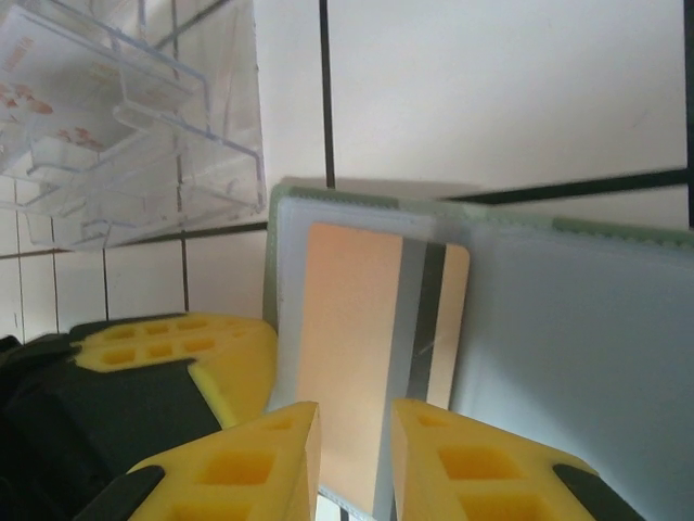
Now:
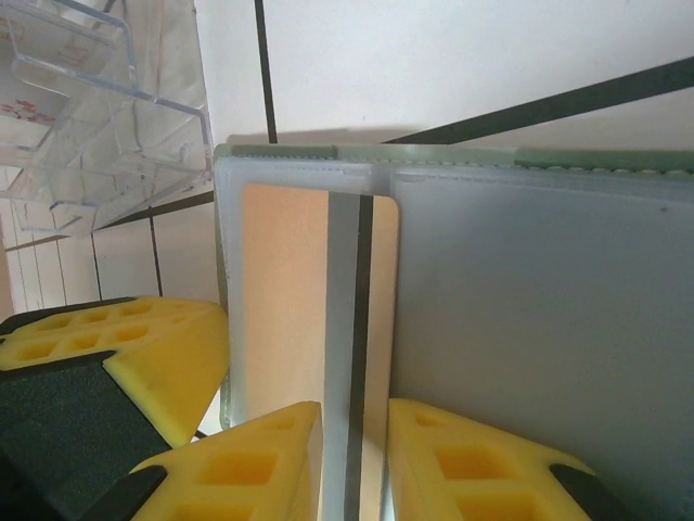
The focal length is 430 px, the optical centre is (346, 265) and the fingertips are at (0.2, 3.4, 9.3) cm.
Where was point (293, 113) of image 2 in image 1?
[351, 164]
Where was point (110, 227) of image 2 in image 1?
[129, 245]
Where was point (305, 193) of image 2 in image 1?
[377, 236]
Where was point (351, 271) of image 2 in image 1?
[414, 299]
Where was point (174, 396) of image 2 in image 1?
[238, 401]
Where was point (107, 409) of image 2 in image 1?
[186, 409]
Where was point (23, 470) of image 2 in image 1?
[106, 462]
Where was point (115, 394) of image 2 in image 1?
[194, 396]
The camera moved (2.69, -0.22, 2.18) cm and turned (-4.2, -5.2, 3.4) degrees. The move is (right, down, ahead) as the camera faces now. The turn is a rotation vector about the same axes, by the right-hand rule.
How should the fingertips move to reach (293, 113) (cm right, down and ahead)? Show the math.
Same point in image 1: (351, 164)
Lens distortion: small
Corrected for the turn = (351, 164) rotated by (4.2, 5.2, -3.4) degrees = (384, 128)
Parallax in x = 384 - 293 = 91 px
Pixels from centre = 384 - 346 = 38 px
Depth = (focal length * move right - pixels from centre * move ahead) / parallax = (430 * 2.69 - 38 * 2.18) / 91 = (1156.7 - 82.84) / 91 = 1073.86 / 91 = 11.8 cm
Right of the camera = (x - centre x) * depth / focal length = (293 - 346) * 11.8 / 430 = -1.5 cm
Down from the camera = (y - centre y) * depth / focal length = (113 - 265) * 11.8 / 430 = -4.2 cm
Offset = (right, down, depth) - fingertips = (-1.5, -4.2, 11.8) - (0.2, 3.4, 9.3) = (-1.7, -7.6, 2.5) cm
Would closing now pinch that exact spot? no
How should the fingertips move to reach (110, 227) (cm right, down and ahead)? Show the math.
Same point in image 1: (129, 245)
Lens distortion: small
Corrected for the turn = (129, 245) rotated by (4.2, 5.2, -3.4) degrees = (173, 226)
Parallax in x = 173 - 110 = 63 px
Pixels from centre = 173 - 346 = -173 px
Depth = (focal length * move right - pixels from centre * move ahead) / parallax = (430 * 2.69 - (-173) * 2.18) / 63 = (1156.7 - (-377.14)) / 63 = 1533.84 / 63 = 24.3 cm
Right of the camera: about -13.5 cm
Down from the camera: about -2.2 cm
Offset = (right, down, depth) - fingertips = (-13.5, -2.2, 24.3) - (0.2, 3.4, 9.3) = (-13.7, -5.6, 15.0) cm
Would closing now pinch that exact spot? no
